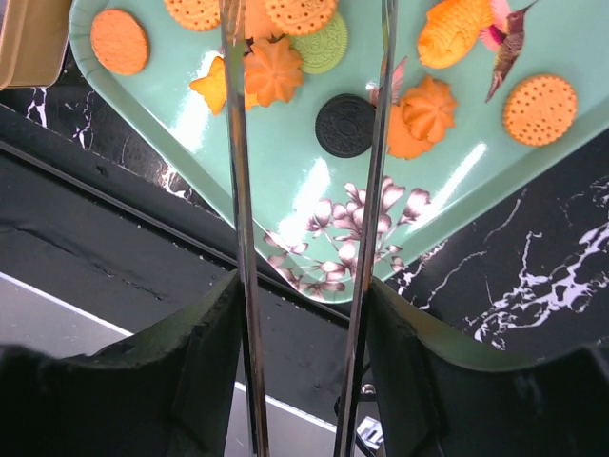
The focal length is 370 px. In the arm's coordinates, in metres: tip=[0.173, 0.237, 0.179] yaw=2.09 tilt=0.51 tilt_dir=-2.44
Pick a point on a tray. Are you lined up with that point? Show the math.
Tray: at (307, 190)
Where the gripper would land: (327, 183)
Gap right in the picture ~ -0.016 m
Gap up in the picture ~ -0.007 m
Picture right, in the arm's axes = (cos(yaw), sin(yaw)) = (cos(2.09), sin(2.09)) = (-0.496, 0.868)
Picture up, in the arm's axes = (-sin(yaw), cos(yaw)) = (-0.868, -0.496)
Move = gap right * picture right + gap up * picture up = -0.016 * (-0.496, 0.868) + (-0.007) * (-0.868, -0.496) = (0.014, -0.010) m
Target = tip + move = (0.173, 0.237) + (0.014, -0.010) = (0.187, 0.227) m
Distance to move = sqrt(0.014**2 + (-0.010)**2) = 0.017 m
Lined up (within 0.02 m)? 0.017 < 0.02, so yes
